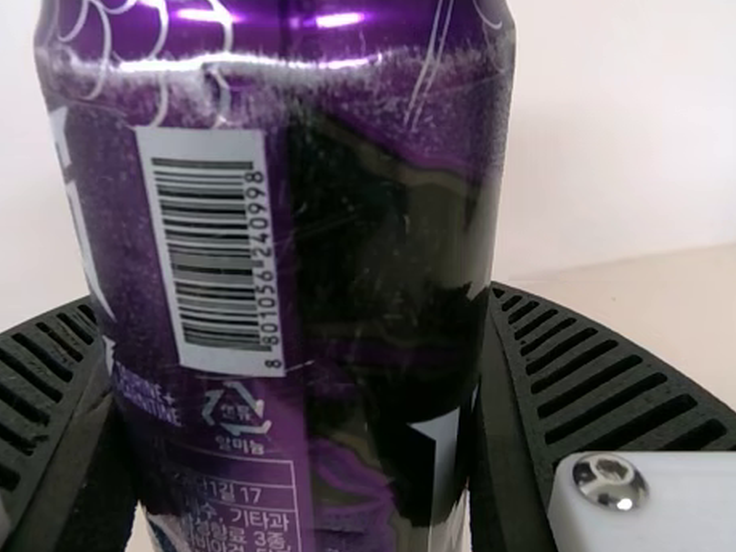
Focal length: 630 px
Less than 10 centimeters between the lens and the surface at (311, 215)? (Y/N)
Y
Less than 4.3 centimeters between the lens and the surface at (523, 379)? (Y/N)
N
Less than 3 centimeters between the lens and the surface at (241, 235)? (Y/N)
N
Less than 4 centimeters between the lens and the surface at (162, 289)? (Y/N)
N
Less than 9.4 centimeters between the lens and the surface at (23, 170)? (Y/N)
N
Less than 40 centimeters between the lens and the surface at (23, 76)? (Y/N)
Y
